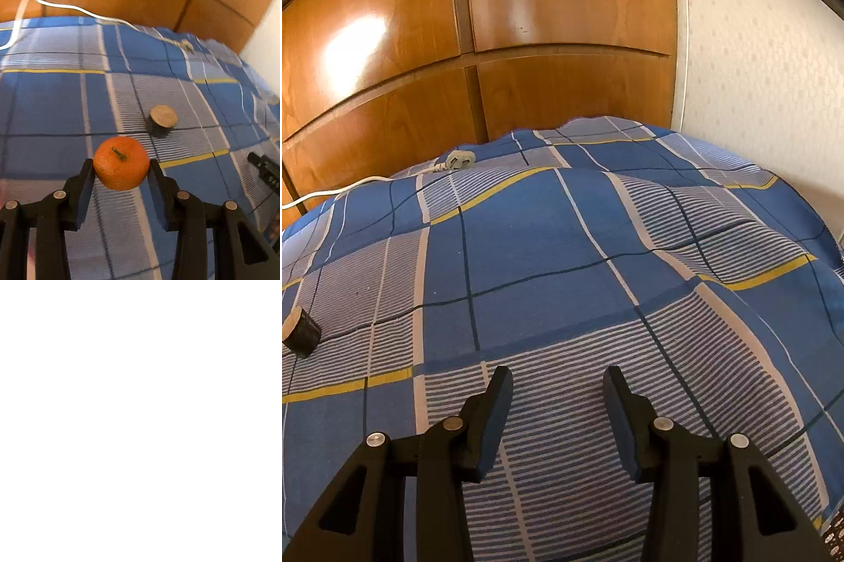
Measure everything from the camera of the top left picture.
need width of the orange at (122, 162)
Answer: approx. 3.6cm
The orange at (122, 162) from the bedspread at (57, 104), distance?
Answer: approx. 13.3cm
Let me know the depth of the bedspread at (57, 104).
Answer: approx. 19.4cm
